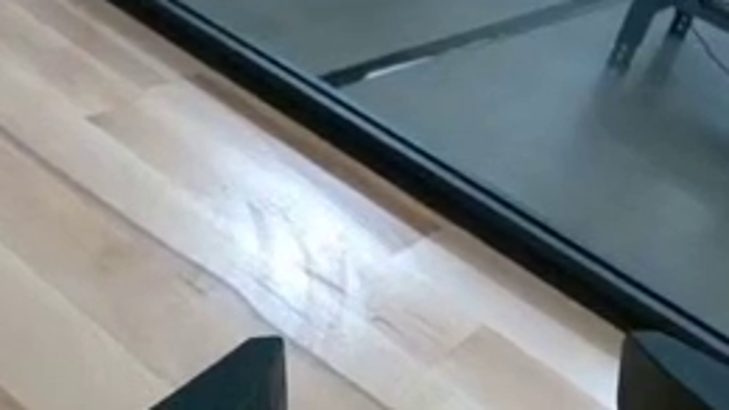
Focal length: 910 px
distance from pixel x=113, y=216 to pixel x=504, y=138 in millimeters? Tell me briefly.
=> I get 2091 millimetres.
Would you say pixel x=504, y=138 sits under 5000 millimetres away from the camera?
=> Yes.
When you look at this picture and think about how far things are from the camera, which would you say is nearer, pixel x=400, y=182 or pixel x=113, y=216? Tell me briefly.
=> Pixel x=113, y=216.
Checking: how far is pixel x=506, y=333 from pixel x=699, y=241 in millimeters? Tell me briefly.
=> They're about 2000 millimetres apart.
how far past pixel x=506, y=333 is pixel x=699, y=241, depth-wise
Give it in millimeters. Tell me briefly.
=> Looks like 1845 millimetres.
